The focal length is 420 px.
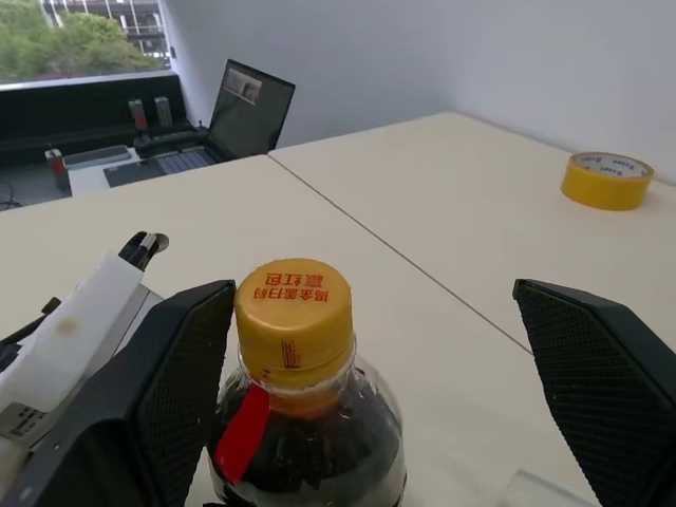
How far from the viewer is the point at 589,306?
7.6 cm

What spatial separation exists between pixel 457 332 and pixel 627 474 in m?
0.27

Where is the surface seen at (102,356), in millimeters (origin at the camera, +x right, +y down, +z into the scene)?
(-57, 26, 104)

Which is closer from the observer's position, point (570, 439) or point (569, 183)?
point (570, 439)

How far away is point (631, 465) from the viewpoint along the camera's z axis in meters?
0.06

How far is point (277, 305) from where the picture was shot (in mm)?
92

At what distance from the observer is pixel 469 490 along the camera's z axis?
22.0cm

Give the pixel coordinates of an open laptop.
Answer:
(248, 105)

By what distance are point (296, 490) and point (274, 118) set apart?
861 mm

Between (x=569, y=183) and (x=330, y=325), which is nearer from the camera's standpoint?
(x=330, y=325)

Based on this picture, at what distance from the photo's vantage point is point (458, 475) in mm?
228

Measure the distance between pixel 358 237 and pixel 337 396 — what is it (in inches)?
13.25

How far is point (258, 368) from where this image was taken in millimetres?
94

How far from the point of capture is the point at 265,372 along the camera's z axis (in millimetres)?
93

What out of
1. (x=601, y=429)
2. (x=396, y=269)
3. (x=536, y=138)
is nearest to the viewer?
(x=601, y=429)

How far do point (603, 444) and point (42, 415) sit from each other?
115 millimetres

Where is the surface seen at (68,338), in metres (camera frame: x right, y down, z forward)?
(-0.063, 0.021, 0.099)

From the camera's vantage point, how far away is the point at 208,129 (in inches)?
40.26
